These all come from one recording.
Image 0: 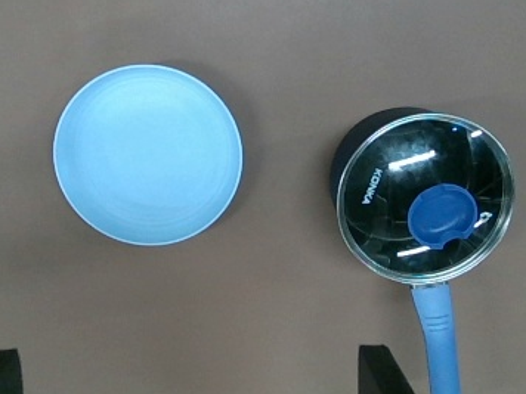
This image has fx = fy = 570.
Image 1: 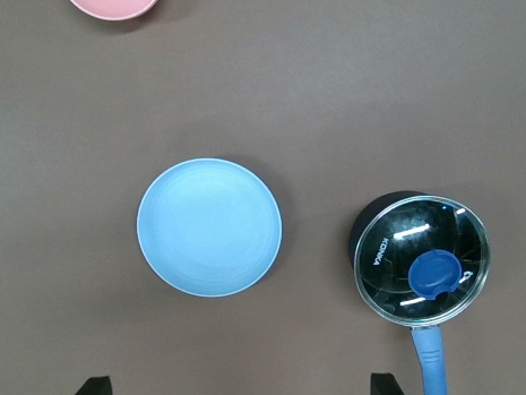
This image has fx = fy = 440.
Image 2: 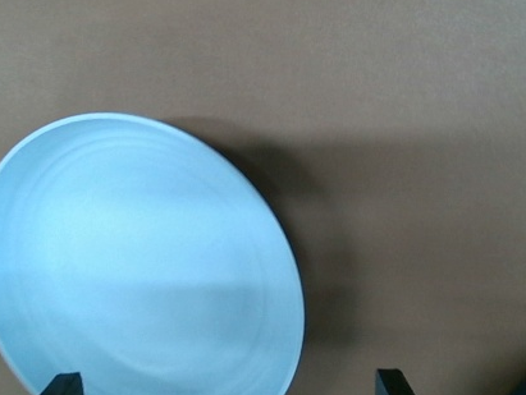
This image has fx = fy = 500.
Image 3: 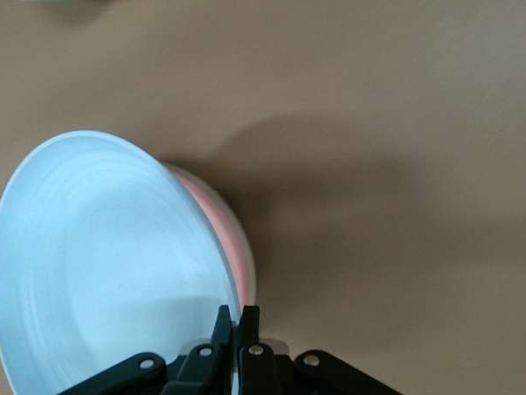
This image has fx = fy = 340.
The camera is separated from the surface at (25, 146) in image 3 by 15 inches.
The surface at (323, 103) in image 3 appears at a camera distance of 10 inches.
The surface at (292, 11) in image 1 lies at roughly 23 inches from the camera.
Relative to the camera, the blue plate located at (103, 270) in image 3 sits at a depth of 9 inches.
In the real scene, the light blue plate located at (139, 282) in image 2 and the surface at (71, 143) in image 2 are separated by 3 inches, point to point.
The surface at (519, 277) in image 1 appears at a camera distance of 24 inches.
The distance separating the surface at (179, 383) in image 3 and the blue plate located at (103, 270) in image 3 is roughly 6 inches.
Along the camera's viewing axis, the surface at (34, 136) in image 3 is 15 inches out.
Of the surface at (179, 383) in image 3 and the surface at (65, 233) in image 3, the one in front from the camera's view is the surface at (179, 383) in image 3.
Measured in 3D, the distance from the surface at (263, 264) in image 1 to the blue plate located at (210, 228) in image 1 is 4 inches.
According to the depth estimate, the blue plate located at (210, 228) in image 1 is 25 inches from the camera.
